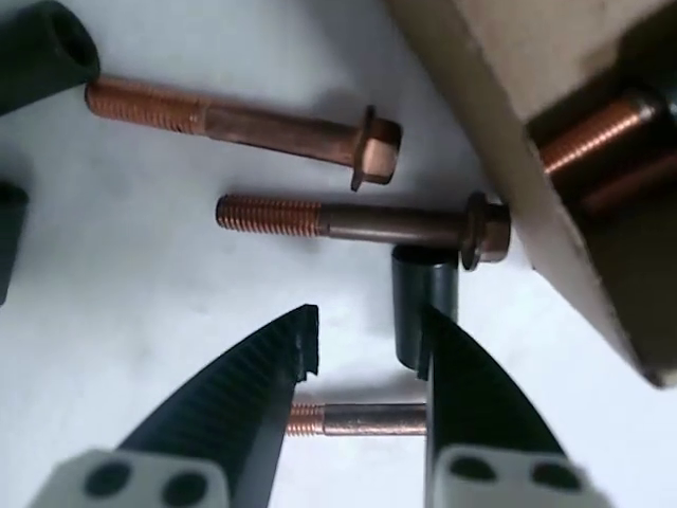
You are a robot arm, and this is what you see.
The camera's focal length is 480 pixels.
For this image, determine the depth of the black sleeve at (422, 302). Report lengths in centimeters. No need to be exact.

13cm

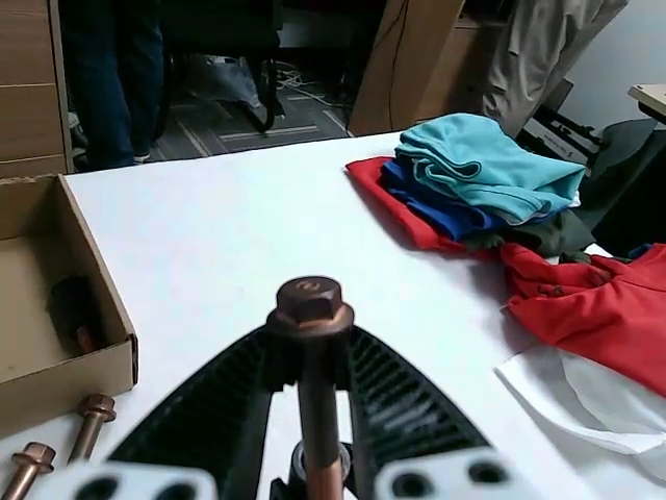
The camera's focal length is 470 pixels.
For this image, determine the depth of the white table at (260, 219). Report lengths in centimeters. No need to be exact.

43cm

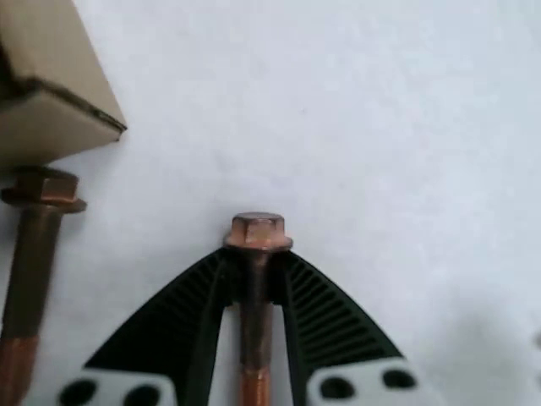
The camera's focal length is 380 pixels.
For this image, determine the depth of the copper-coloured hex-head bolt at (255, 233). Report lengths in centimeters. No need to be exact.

11cm

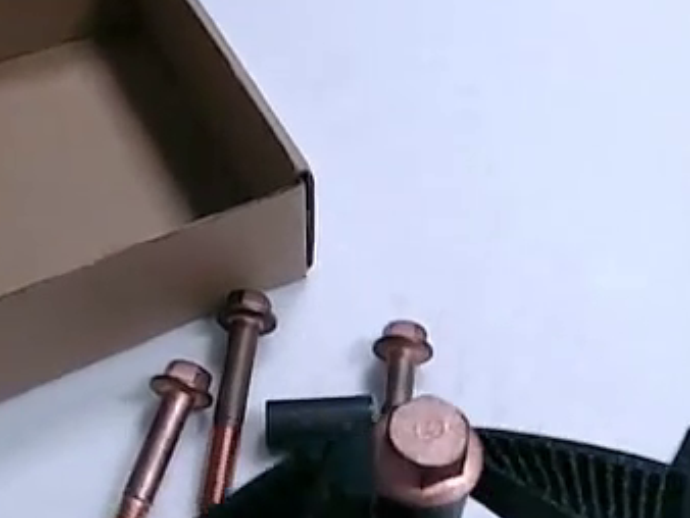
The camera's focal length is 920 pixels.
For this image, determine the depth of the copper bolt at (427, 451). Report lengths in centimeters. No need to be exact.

15cm

